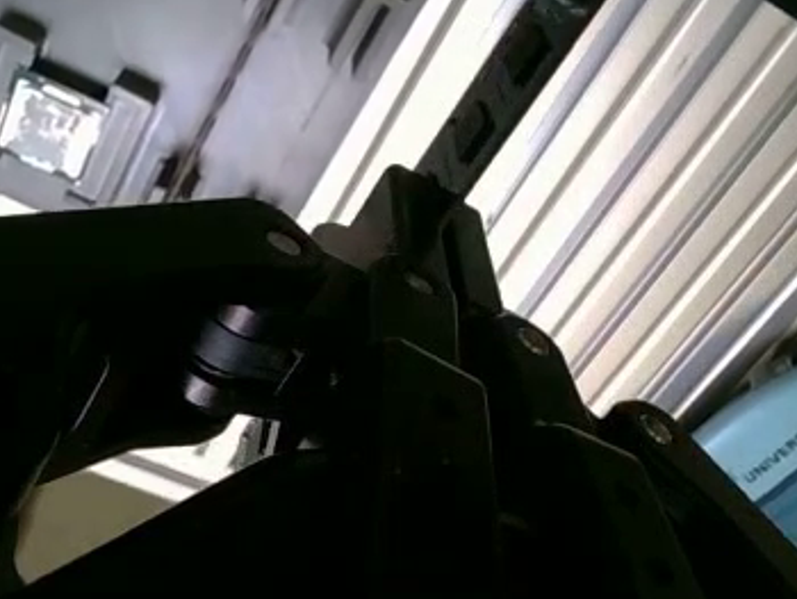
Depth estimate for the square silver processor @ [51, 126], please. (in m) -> Roughly 0.35m from the viewpoint.
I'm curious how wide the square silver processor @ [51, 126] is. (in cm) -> It measures about 4cm.
